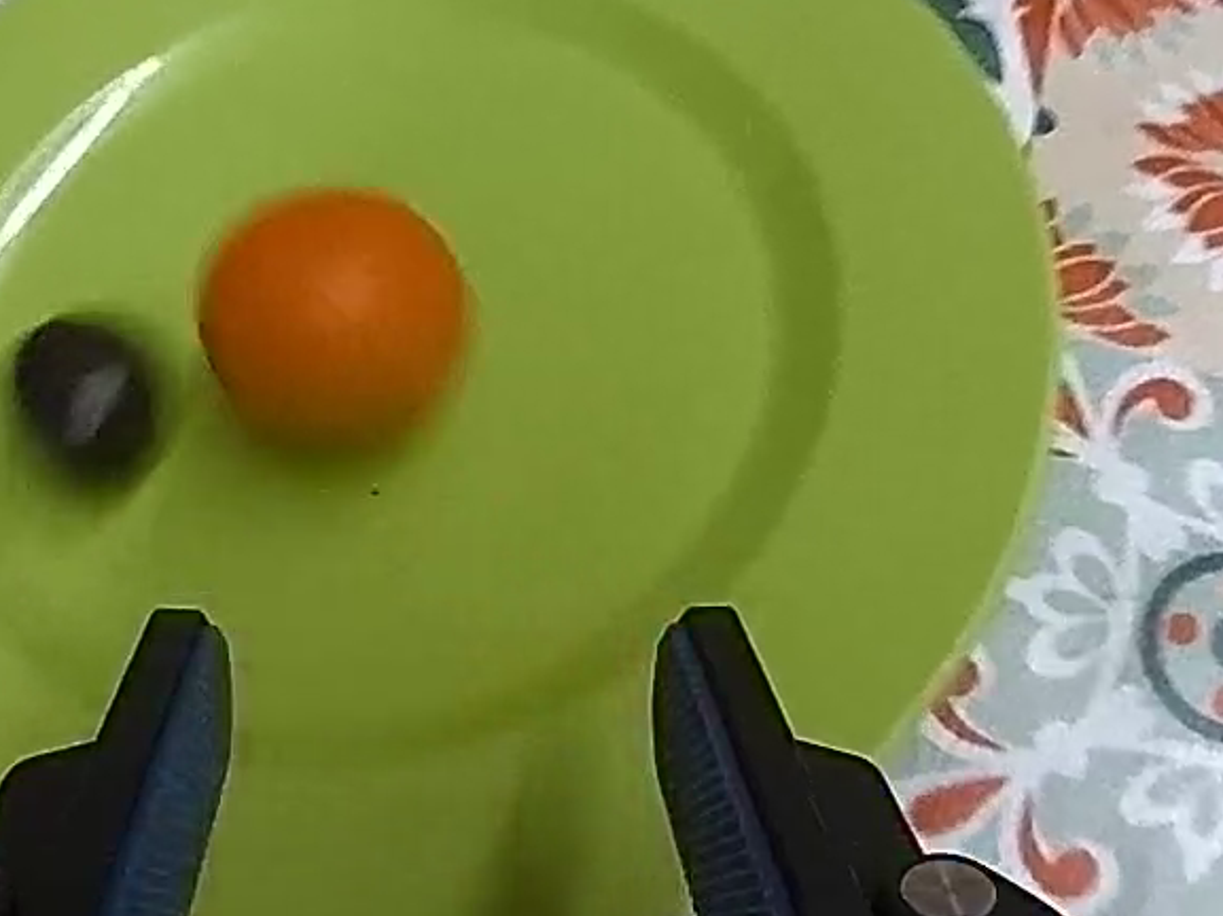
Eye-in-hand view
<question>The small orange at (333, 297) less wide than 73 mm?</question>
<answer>yes</answer>
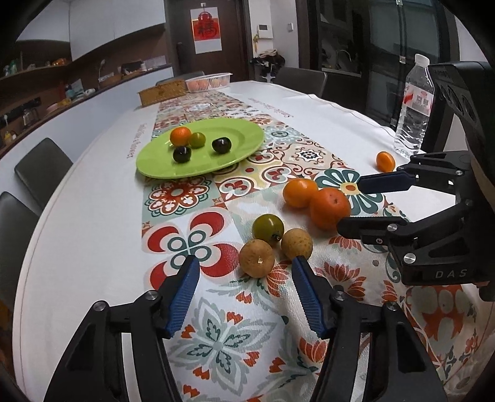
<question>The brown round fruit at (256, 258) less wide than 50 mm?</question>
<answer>yes</answer>
